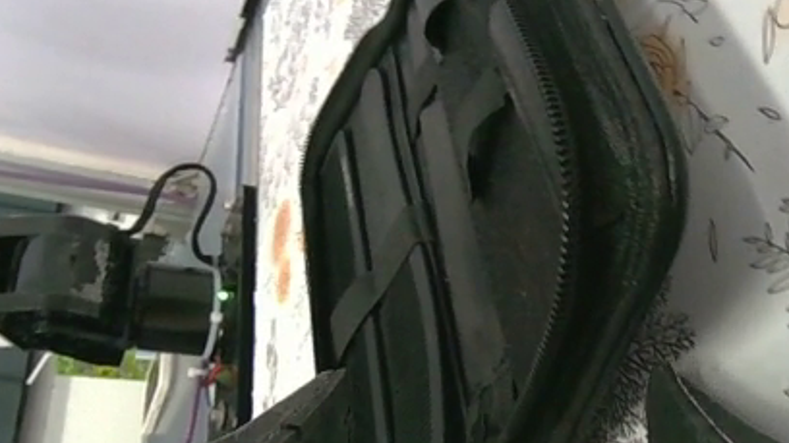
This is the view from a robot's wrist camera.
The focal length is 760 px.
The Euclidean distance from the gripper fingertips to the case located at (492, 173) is 0.065 metres.
